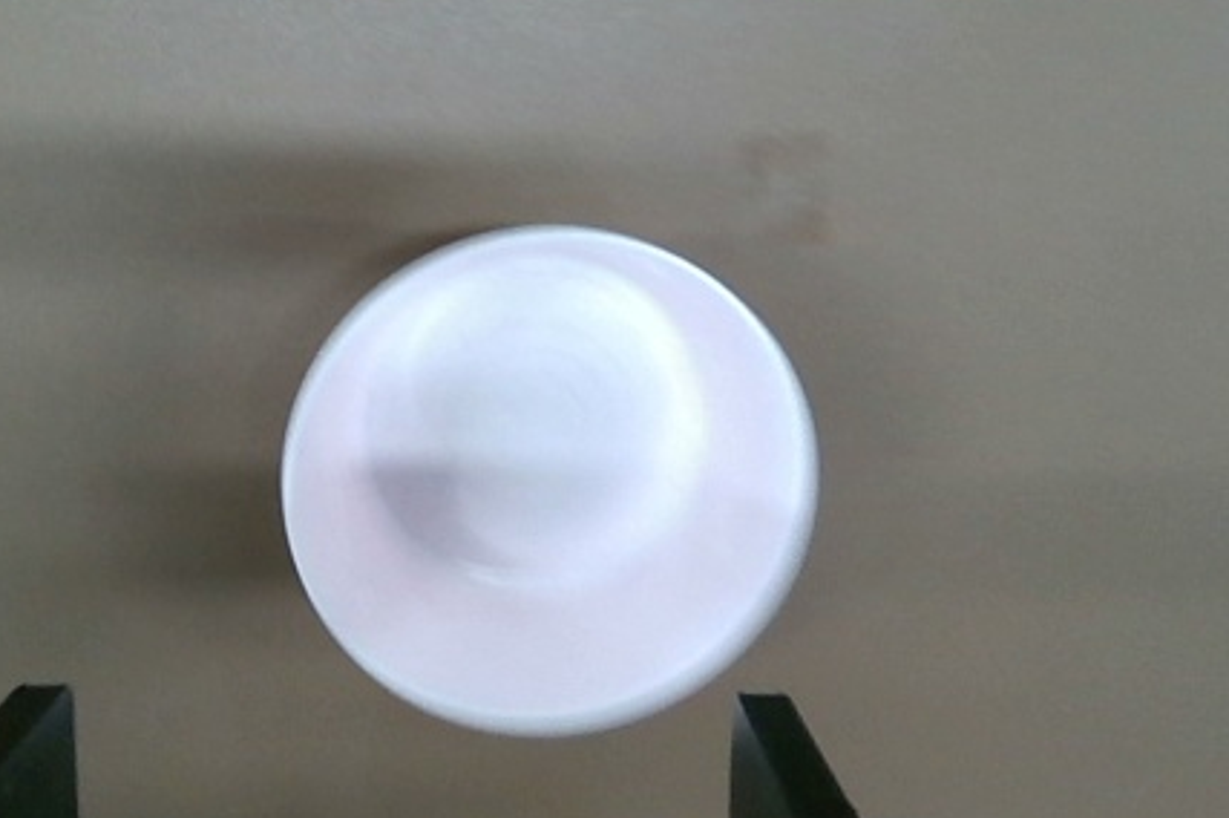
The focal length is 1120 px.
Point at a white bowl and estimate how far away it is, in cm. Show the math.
Position in the image: (548, 445)
Edges: (549, 228), (549, 733)
Size in pixels = 733 - 228 = 505 px
Physical size ~ 12.5 cm
Depth = focal length * physical size / size in pixels = 1120 * 12.5 / 505 = 27.7 cm
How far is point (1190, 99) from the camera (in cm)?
29.6
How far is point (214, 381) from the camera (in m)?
0.293
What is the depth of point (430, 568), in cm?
29.9
